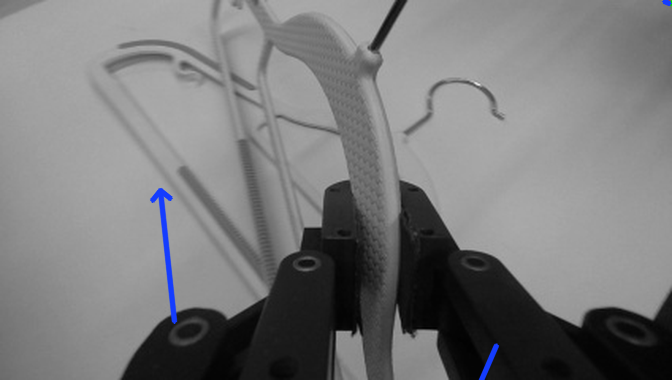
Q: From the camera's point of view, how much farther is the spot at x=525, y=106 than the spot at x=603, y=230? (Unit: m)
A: approx. 0.047 metres
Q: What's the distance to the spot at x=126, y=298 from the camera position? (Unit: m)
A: approx. 0.182 metres
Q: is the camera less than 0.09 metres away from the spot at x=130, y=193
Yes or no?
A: no
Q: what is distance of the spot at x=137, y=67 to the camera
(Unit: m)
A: approx. 0.270 metres
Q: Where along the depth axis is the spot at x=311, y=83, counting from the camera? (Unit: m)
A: approx. 0.258 metres
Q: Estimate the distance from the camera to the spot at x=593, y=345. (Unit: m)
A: approx. 0.054 metres
